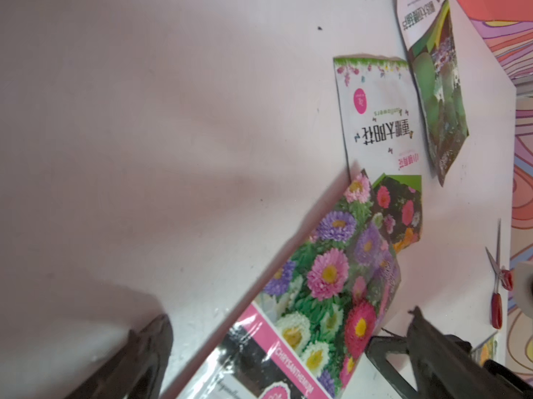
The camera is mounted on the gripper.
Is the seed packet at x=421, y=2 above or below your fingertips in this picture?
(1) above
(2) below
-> 1
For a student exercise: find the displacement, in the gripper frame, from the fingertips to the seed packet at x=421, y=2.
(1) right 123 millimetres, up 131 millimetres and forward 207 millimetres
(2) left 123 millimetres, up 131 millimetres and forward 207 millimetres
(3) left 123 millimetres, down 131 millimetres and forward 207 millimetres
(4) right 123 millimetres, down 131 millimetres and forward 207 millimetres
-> 1
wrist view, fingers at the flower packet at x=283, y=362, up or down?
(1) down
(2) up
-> 1
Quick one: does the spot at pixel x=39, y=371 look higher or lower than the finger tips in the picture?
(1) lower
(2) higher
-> 1
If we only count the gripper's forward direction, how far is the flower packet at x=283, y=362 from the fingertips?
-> 19 millimetres
